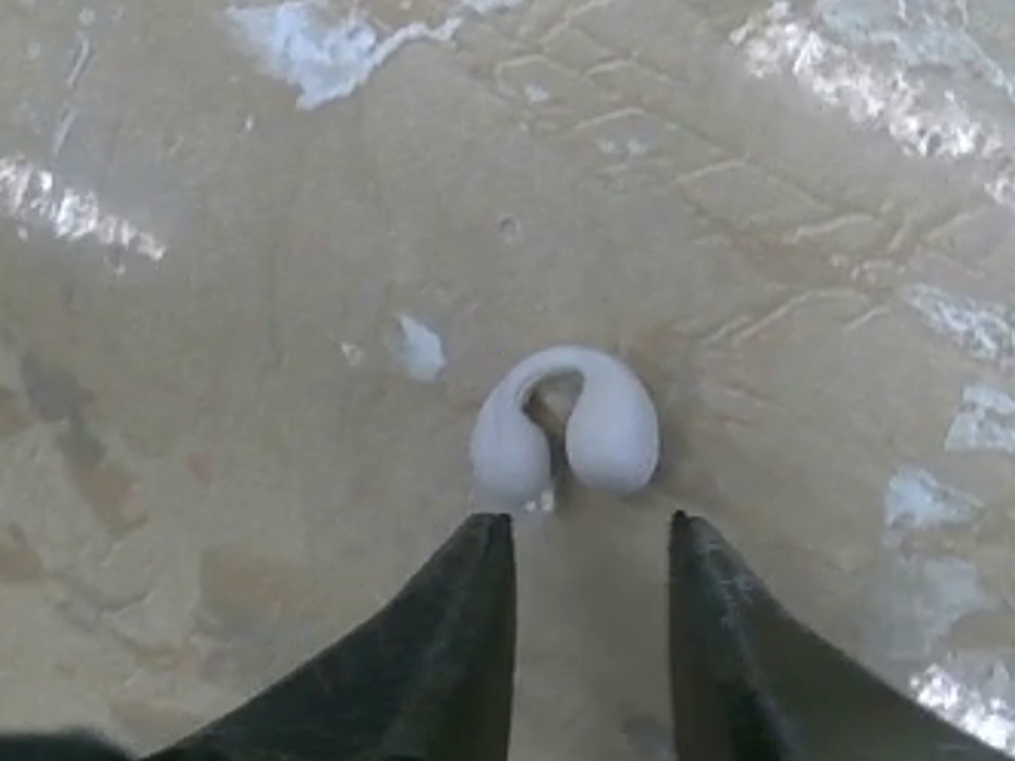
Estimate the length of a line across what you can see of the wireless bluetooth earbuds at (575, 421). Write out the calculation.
Actual span ≈ 2.8 cm
Endpoints: (470, 434), (655, 412)
Span in pixels = √((655 − 470)² + (434 − 412)²) = 186 px
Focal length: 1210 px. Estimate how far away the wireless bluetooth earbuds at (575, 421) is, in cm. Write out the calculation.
Depth = focal length × actual span ÷ span in pixels = 1210 × 2.8 ÷ 186 = 18.2 cm
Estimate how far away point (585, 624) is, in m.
0.18
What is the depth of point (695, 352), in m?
0.18
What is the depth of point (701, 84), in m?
0.17
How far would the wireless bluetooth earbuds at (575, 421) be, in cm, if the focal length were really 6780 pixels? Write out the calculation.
Depth = focal length × actual span ÷ span in pixels = 6780 × 2.8 ÷ 186 = 102.1 cm
